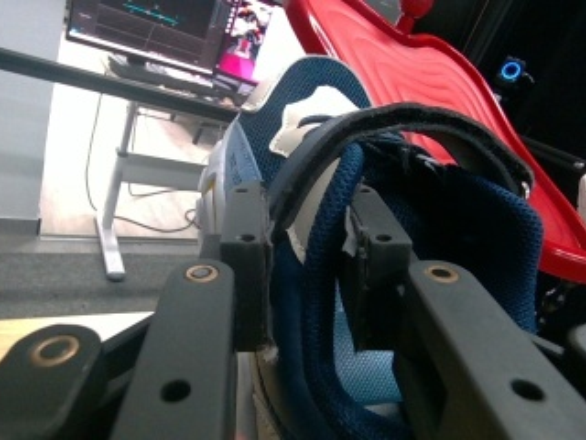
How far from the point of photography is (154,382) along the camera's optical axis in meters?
0.051

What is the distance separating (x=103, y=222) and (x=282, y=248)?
183.7cm

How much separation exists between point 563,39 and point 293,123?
1586mm

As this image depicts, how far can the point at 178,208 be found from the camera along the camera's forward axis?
2241mm

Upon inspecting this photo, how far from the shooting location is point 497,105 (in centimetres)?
44.7

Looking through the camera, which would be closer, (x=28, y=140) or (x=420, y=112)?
(x=420, y=112)

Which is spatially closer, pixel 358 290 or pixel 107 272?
pixel 358 290

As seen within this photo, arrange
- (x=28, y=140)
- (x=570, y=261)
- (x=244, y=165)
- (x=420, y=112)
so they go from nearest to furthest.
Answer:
(x=420, y=112), (x=244, y=165), (x=570, y=261), (x=28, y=140)

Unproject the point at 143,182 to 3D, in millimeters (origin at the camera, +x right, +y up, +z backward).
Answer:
(-679, 171, -1767)

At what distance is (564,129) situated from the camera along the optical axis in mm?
1368

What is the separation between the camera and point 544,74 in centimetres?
138.7

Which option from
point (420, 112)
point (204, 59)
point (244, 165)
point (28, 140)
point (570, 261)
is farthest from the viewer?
point (204, 59)

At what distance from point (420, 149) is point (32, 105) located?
5.143 feet

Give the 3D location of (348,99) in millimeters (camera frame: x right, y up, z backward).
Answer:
(24, 51, -170)

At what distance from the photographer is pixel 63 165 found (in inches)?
77.68

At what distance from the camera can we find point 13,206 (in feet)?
4.782

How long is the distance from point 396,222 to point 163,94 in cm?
102.0

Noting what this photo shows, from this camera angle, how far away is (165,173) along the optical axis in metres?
1.800

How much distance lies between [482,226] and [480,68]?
1536mm

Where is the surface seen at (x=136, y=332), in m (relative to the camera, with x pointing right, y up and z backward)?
(-0.028, -0.020, -0.070)

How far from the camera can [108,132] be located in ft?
5.723

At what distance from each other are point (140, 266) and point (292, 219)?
5.554ft

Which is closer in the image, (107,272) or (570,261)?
(570,261)
